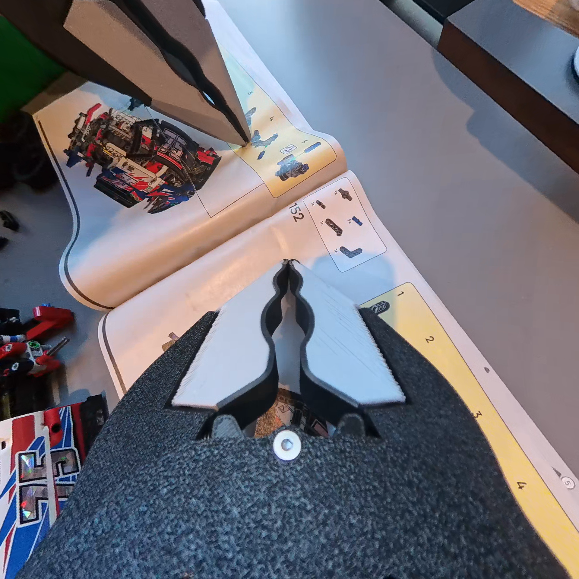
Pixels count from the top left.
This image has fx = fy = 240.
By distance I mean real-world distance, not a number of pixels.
d(the point at (487, 437), the point at (16, 464)): 0.237 meters
the point at (512, 256) distance from lens: 0.131 meters
the point at (487, 437) depth estimate: 0.114 meters
depth to the point at (293, 157): 0.159 meters
